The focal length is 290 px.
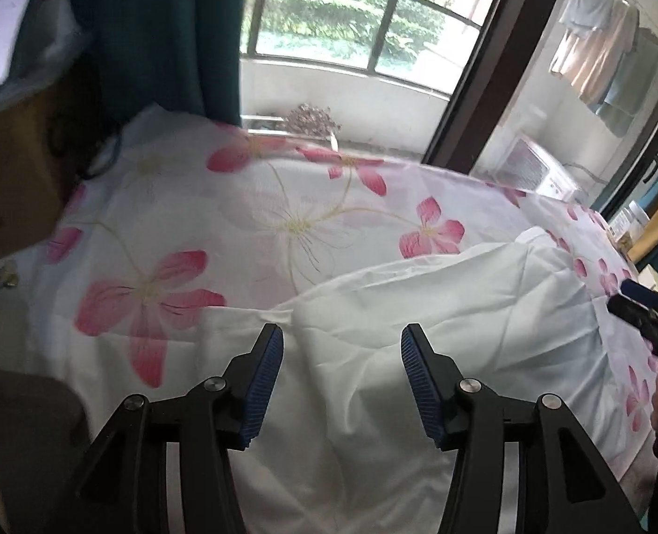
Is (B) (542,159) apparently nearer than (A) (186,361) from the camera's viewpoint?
No

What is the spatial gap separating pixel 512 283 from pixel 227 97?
292mm

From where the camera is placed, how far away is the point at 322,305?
0.569 ft

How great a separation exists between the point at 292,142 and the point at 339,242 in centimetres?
14.9

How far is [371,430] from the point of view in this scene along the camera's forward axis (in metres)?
0.127

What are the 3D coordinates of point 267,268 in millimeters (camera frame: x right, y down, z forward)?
(-43, 1, 199)

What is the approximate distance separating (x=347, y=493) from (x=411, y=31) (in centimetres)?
198.0

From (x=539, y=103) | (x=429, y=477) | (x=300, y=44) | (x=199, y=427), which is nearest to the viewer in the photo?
(x=199, y=427)

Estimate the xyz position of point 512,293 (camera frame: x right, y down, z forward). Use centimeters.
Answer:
(11.3, 1.7, 15.2)

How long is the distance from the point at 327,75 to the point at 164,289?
1.639 metres

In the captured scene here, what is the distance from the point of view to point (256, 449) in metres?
0.126

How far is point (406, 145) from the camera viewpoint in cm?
183.8

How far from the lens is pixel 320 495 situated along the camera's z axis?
0.383 feet

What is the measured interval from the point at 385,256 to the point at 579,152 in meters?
2.289

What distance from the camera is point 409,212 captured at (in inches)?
10.86

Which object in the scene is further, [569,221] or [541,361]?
[569,221]

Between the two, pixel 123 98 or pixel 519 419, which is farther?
pixel 123 98

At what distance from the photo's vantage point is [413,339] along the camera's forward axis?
0.106 m

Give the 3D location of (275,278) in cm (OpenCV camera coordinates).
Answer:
(-3.7, 0.8, 19.6)

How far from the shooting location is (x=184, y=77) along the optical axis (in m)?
0.199

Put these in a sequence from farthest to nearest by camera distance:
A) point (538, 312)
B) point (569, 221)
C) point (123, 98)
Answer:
point (569, 221)
point (123, 98)
point (538, 312)

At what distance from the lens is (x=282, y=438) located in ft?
0.435

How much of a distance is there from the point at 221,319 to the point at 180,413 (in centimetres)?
9.1
